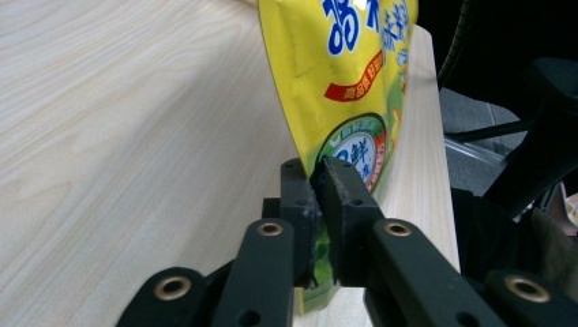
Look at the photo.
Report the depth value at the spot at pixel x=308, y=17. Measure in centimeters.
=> 8 centimeters
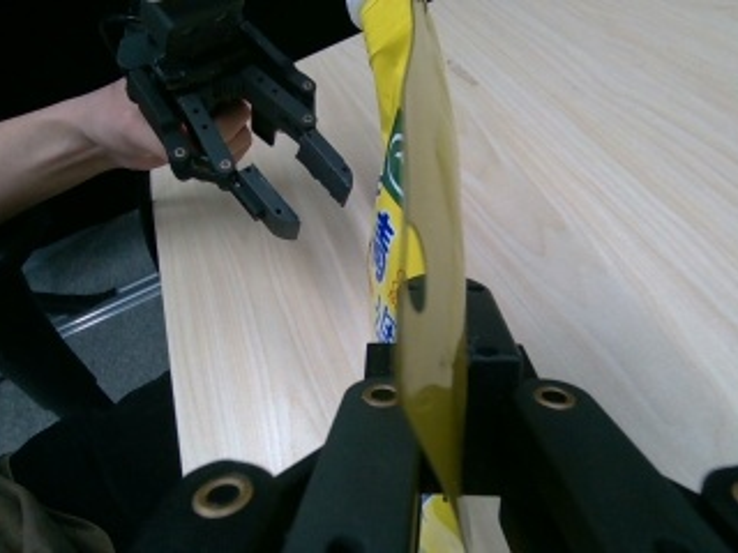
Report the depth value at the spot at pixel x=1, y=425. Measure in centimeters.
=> 124 centimeters
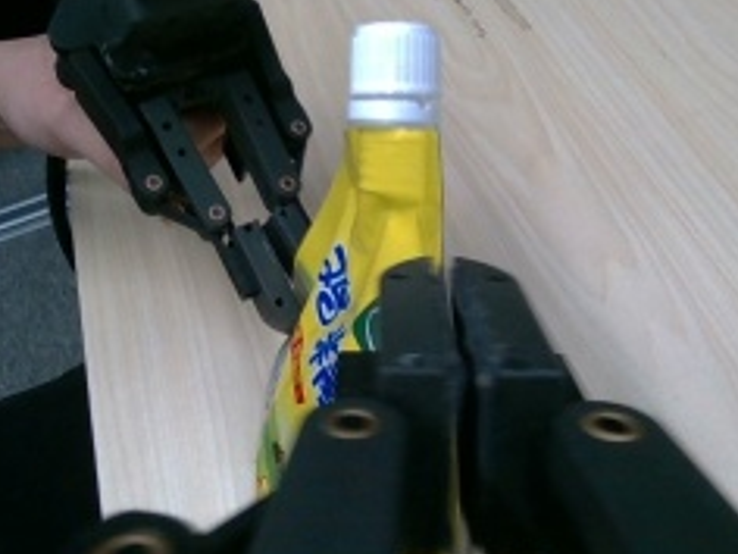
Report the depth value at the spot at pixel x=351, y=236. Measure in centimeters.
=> 13 centimeters
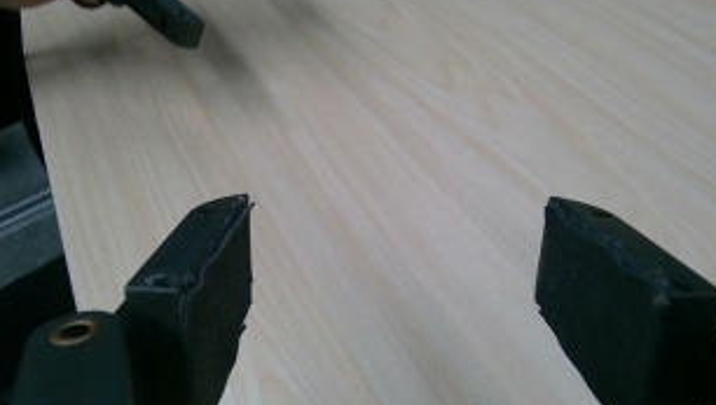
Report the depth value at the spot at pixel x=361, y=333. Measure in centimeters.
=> 22 centimeters
